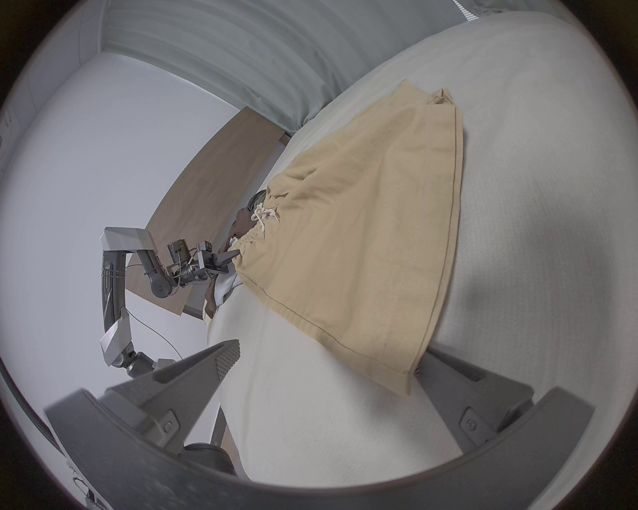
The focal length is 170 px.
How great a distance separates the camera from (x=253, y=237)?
42.8 centimetres

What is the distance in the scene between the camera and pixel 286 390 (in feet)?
0.455

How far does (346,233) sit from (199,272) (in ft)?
1.253

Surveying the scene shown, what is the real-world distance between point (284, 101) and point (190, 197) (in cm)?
94.0

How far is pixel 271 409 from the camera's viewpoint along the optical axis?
138 mm

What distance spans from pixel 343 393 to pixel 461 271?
10.9 cm

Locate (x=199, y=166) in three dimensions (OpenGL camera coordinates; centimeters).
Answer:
(-74.3, 56.0, -87.1)

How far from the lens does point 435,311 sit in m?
0.079

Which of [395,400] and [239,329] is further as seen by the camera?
[239,329]

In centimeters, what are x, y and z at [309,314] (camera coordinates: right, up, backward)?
(-0.9, -5.9, -16.6)

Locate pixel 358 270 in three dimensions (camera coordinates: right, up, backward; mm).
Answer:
(32, -11, -133)

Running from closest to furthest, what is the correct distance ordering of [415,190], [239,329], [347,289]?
[415,190] → [347,289] → [239,329]

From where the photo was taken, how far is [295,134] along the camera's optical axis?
118.2 cm

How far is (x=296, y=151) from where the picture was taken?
2.292ft

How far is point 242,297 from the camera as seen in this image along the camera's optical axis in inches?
14.10

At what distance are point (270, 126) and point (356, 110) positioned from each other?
1115 mm

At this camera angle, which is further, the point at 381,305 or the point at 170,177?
the point at 170,177

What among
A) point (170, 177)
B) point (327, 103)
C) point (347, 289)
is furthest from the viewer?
point (327, 103)

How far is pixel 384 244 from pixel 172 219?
111.1cm

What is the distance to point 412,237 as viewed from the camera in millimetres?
103

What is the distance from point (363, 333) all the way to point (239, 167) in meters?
1.246

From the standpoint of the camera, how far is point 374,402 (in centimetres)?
8.2

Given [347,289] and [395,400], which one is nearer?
[395,400]
